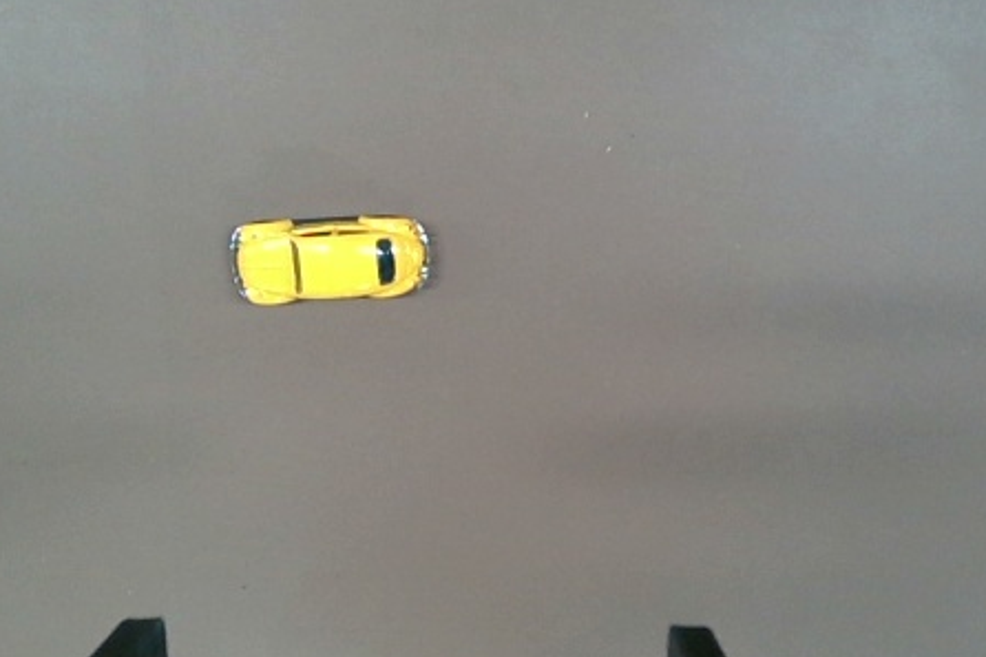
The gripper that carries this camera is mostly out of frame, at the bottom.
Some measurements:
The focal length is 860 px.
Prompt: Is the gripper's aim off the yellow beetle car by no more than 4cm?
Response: no

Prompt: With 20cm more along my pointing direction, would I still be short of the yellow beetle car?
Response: yes

